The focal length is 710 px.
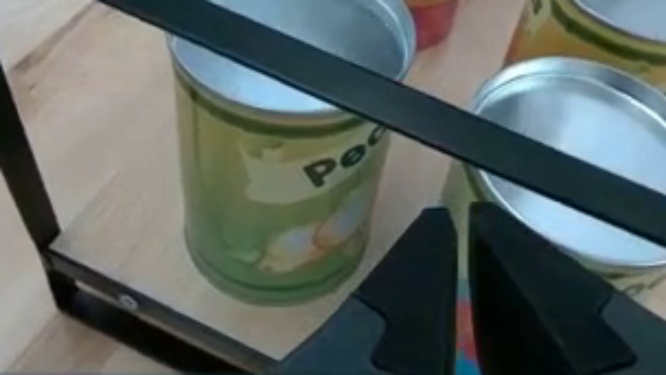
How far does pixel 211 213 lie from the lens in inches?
8.74

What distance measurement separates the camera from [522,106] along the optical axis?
0.191 metres

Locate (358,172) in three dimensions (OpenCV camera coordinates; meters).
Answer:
(0.008, -0.005, 0.211)

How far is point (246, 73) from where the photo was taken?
18.0 centimetres

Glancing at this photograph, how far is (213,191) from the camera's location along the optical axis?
0.212 m

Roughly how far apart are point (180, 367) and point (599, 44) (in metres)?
0.193

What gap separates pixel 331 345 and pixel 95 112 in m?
0.313

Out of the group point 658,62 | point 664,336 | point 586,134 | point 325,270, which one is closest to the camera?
point 664,336

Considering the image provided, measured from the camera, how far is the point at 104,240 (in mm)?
263

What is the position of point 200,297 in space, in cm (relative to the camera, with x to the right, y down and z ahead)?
(-4.5, 3.7, 25.4)

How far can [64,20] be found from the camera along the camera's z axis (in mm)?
388

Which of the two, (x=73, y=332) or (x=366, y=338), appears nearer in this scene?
(x=366, y=338)

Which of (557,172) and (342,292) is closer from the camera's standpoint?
(557,172)

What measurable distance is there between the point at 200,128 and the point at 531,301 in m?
0.135

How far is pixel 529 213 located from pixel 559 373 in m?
0.105

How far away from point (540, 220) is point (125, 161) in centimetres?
22.6

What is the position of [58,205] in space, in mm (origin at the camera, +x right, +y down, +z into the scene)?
(-118, 7, 320)

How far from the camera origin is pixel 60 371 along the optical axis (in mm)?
287

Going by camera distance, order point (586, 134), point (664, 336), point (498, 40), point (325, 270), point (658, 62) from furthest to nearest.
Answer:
point (498, 40), point (325, 270), point (658, 62), point (586, 134), point (664, 336)

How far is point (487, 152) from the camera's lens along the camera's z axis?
0.124 meters

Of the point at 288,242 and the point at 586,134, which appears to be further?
the point at 288,242

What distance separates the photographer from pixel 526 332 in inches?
2.91
